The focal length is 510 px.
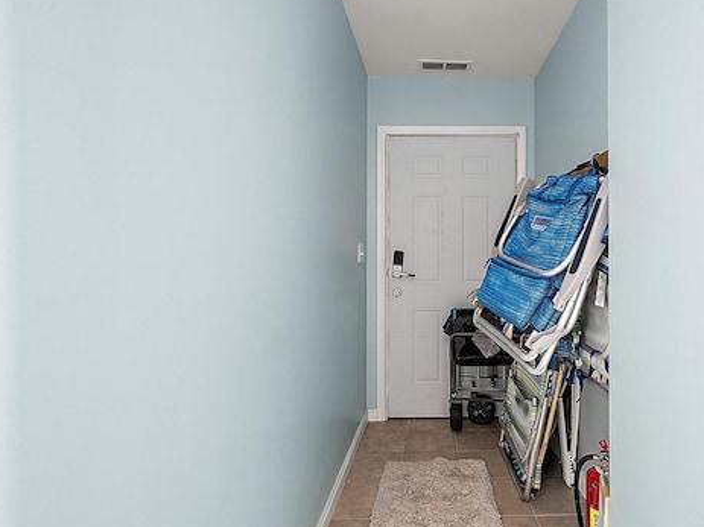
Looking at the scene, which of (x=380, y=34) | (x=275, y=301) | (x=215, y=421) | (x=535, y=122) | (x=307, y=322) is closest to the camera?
(x=215, y=421)

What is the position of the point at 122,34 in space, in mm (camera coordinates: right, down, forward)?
(-354, -358, 816)

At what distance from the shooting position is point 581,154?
2663mm

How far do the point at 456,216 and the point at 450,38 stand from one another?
1305mm

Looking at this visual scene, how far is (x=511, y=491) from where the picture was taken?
264cm

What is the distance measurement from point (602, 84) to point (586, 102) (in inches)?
10.7

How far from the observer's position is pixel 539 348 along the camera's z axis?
191cm

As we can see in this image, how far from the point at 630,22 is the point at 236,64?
937mm

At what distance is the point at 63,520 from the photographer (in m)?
0.70

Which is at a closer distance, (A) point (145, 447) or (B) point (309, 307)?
(A) point (145, 447)

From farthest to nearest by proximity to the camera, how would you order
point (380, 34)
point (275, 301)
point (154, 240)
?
point (380, 34) > point (275, 301) > point (154, 240)

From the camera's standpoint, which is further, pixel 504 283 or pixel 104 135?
pixel 504 283

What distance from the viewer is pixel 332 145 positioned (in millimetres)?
2562

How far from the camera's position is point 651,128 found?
3.29 ft

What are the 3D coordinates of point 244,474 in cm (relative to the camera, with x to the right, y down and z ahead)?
(-27, 54, 135)

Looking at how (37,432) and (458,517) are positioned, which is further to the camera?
(458,517)

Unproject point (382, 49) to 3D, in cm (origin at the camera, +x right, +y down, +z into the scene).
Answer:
(21, -146, 342)

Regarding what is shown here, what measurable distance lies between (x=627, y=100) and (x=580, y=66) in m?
1.81

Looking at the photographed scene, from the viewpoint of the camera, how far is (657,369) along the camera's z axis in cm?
99

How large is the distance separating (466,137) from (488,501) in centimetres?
258

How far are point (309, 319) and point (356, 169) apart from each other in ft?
5.28

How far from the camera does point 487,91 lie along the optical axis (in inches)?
151

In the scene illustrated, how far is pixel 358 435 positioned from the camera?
3.49 m
